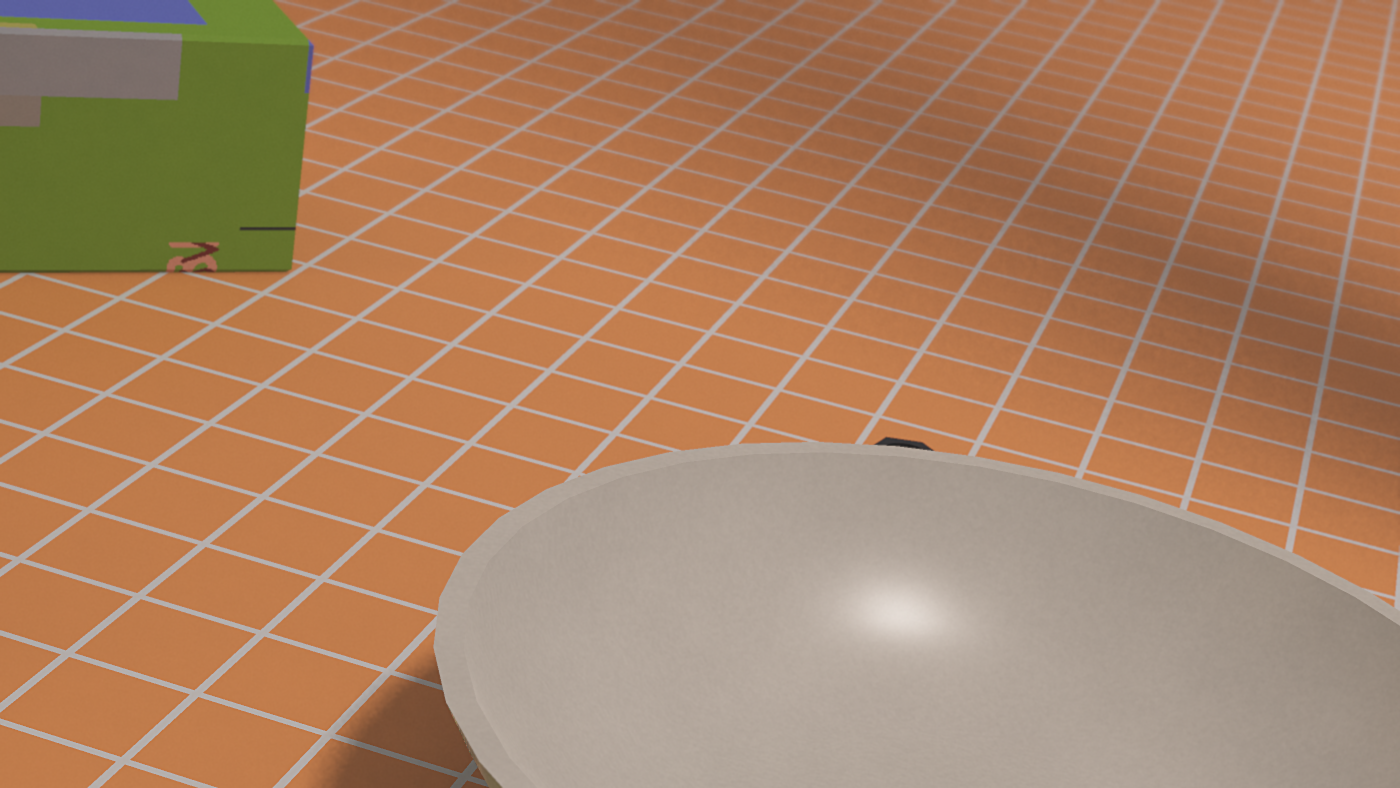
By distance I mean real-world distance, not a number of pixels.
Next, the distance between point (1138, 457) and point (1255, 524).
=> ~25 mm.
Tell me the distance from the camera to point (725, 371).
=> ~392 mm.
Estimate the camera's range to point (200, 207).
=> ~389 mm.
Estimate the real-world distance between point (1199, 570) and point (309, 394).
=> ~135 mm.
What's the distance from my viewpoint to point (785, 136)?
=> ~520 mm.
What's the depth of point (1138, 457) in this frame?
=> ~386 mm.
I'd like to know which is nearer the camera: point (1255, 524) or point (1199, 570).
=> Point (1199, 570).
